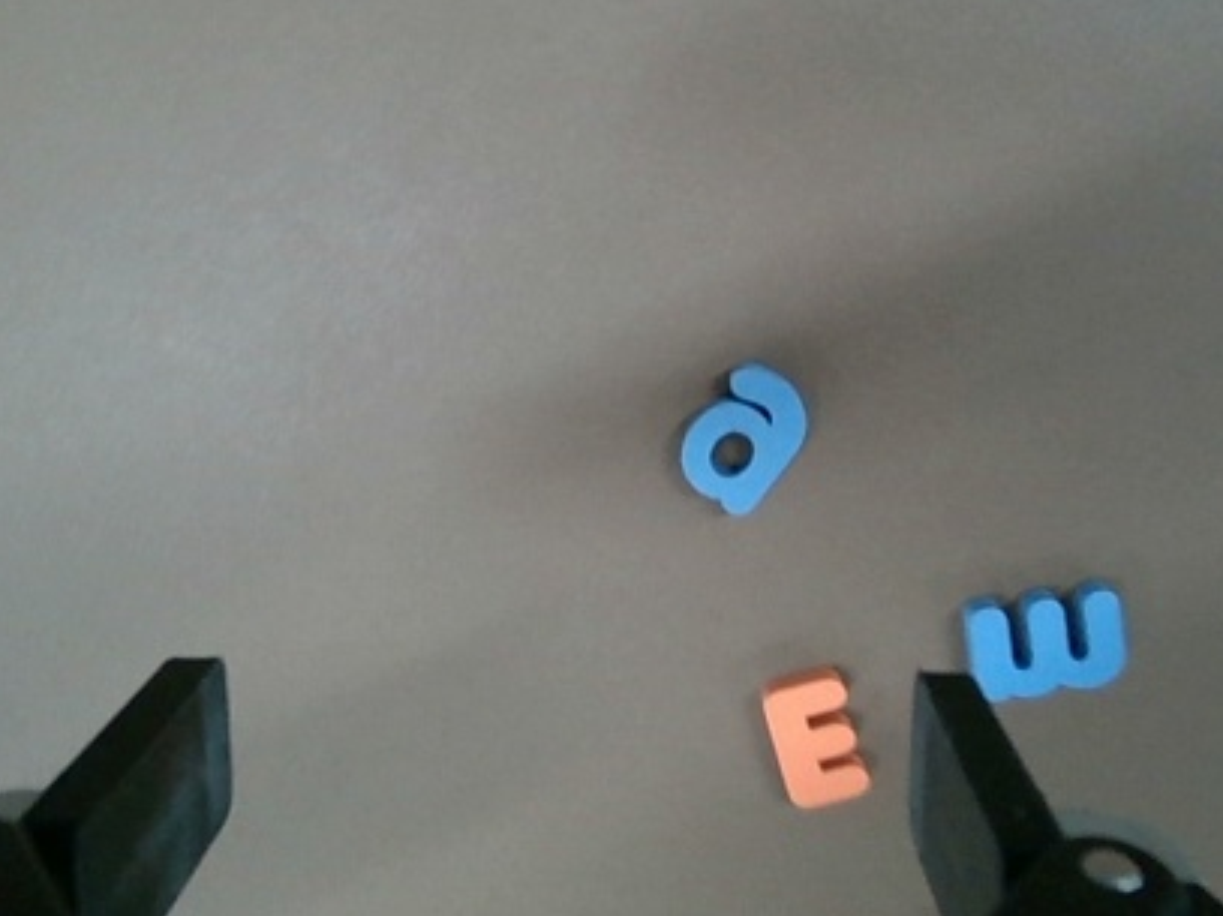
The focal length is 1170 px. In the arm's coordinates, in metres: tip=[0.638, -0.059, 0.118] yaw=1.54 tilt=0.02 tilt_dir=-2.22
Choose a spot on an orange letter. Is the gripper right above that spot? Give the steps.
Orange letter: at (803, 707)
Spot straight below the gripper: (612, 499)
Offset right in the image ≈ 0.047 m
Offset up in the image ≈ -0.051 m
Image right, in the arm's axes = (cos(yaw), sin(yaw)) = (cos(1.54), sin(1.54)) = (0.031, 1.000)
Image up, in the arm's axes = (-sin(yaw), cos(yaw)) = (-1.000, 0.031)
Move = offset right · image right + offset up · image up = 0.047 · (0.031, 1.000) + (-0.051) · (-1.000, 0.031) = (0.052, 0.045) m
Goal = tip + move = (0.638, -0.059) + (0.052, 0.045) = (0.690, -0.014) m
Length of the move = √(0.052² + 0.045²) = 0.069 m
Lined up (within 0.02 m)? 0.069 ≥ 0.02, so no
